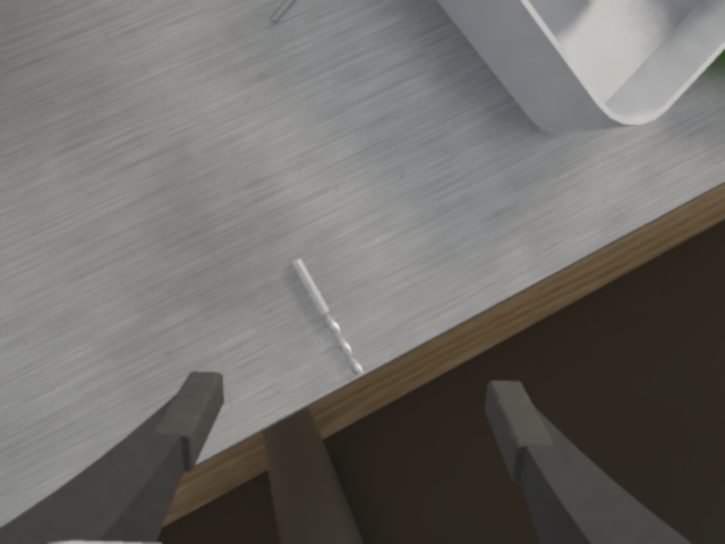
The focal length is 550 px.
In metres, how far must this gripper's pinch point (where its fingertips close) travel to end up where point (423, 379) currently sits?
0.860

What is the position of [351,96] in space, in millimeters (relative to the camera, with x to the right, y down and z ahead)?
(-5, -81, 257)

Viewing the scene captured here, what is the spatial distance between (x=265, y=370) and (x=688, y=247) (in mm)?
1044

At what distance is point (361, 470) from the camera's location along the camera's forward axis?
0.835 metres

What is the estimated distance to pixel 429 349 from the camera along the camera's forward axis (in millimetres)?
993

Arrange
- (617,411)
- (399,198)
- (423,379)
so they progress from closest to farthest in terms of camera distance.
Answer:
(399,198) → (617,411) → (423,379)

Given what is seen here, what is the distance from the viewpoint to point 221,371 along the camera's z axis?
0.859 ft

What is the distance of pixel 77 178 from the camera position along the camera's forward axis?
234mm

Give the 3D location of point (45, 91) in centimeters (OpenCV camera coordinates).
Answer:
(-12.9, -7.4, 22.6)

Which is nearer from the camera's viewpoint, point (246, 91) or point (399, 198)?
point (246, 91)

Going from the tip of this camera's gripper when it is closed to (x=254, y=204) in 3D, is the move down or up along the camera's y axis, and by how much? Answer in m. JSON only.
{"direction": "up", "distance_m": 0.066}

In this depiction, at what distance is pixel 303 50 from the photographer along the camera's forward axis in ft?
0.814

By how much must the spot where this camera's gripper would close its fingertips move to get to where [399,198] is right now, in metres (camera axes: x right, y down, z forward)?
(0.020, -0.071, 0.108)

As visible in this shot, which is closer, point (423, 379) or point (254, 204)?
point (254, 204)

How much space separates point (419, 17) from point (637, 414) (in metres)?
0.622

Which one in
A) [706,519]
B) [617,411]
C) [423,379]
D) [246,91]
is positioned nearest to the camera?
[246,91]

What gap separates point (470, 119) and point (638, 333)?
722mm

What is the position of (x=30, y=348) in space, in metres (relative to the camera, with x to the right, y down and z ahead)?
(-0.144, 0.033, 0.240)

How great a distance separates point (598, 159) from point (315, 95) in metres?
0.154

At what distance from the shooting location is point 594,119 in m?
0.242

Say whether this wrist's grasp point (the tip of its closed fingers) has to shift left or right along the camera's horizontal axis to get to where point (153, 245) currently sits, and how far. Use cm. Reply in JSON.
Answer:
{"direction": "left", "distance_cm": 9.1}

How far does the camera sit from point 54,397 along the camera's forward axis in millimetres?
245

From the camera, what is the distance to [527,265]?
0.293 meters

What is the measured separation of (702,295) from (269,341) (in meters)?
0.858

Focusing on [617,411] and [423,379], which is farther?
[423,379]

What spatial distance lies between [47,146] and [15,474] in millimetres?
145

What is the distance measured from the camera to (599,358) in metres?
0.845
